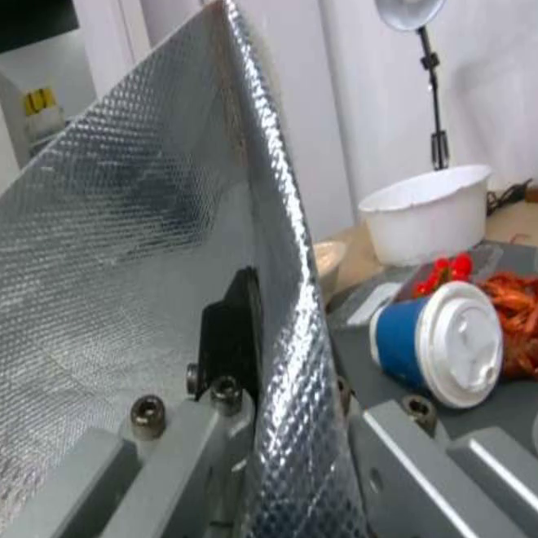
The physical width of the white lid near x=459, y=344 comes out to 80mm.
